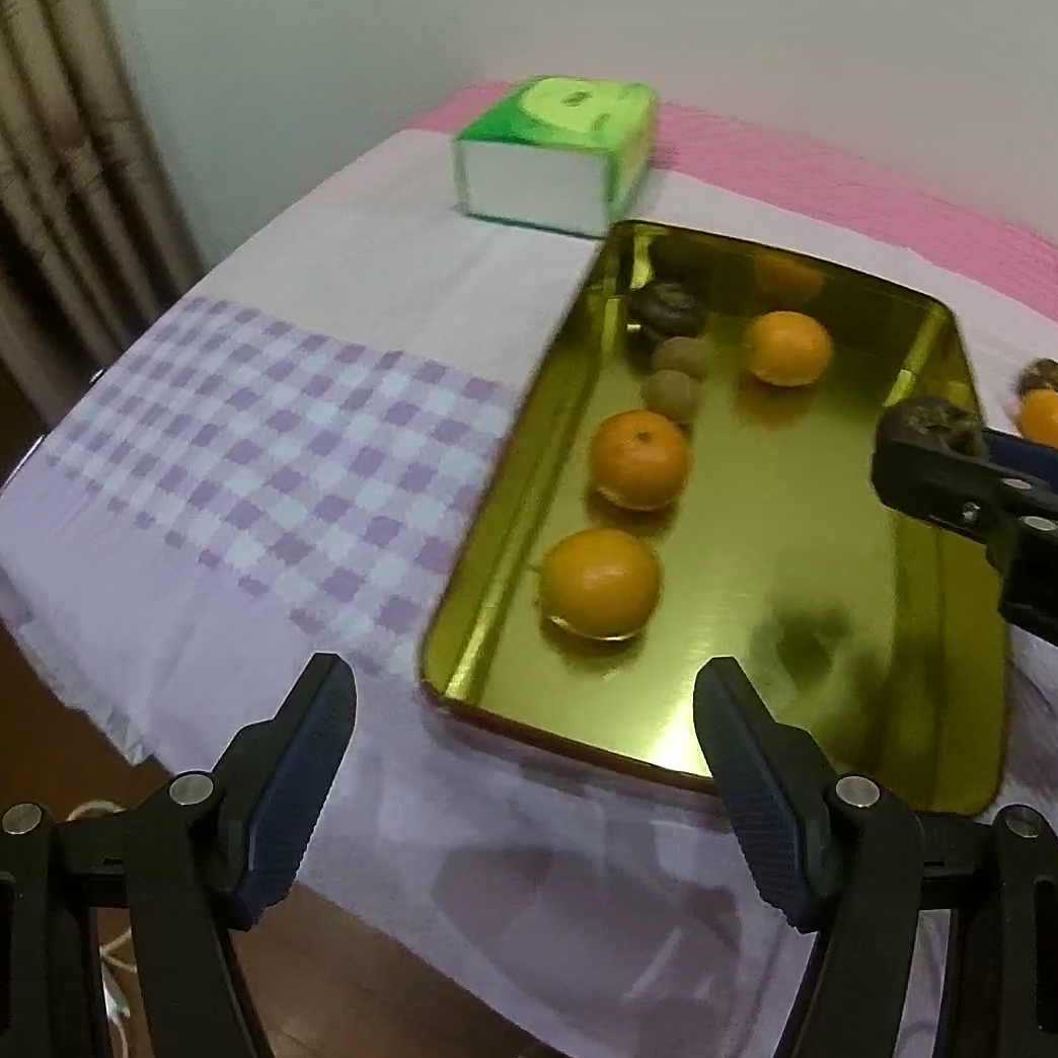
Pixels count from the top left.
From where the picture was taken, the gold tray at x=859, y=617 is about 20.7 cm away.
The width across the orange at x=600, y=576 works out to 3.8 cm.
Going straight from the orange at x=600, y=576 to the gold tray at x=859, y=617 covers 10.7 cm.
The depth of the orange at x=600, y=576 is 18.8 cm.
